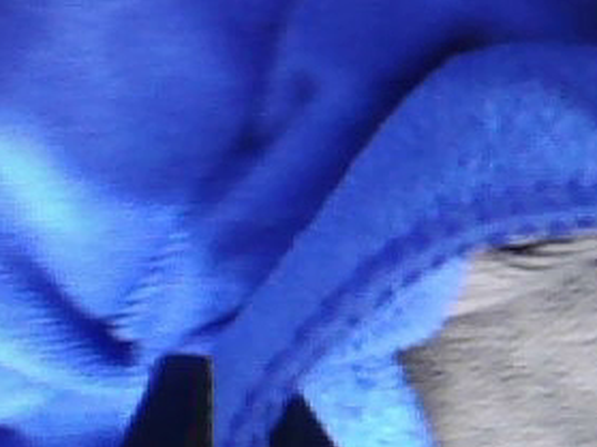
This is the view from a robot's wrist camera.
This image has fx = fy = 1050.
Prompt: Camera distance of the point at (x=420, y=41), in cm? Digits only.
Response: 12.6

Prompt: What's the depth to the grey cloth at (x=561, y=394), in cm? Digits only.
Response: 16.5

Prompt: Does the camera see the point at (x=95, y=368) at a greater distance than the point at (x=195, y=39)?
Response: Yes

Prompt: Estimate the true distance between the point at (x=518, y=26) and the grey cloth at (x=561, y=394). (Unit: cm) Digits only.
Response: 6.5

